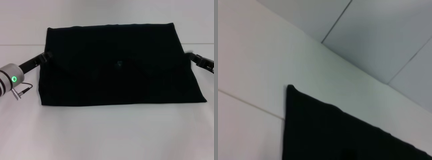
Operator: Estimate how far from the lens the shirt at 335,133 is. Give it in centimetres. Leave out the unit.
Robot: 35.5
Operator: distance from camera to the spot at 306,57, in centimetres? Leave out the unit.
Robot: 57.5
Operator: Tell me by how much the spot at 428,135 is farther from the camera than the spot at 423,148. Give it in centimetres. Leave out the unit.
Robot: 12.9
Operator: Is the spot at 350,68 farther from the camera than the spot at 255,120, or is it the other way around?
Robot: spot at 350,68
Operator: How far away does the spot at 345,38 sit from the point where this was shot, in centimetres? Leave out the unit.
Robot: 80.3
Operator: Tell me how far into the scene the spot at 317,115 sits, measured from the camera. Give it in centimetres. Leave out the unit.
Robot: 36.8
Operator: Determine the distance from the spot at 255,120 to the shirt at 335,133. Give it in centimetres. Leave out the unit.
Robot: 14.4
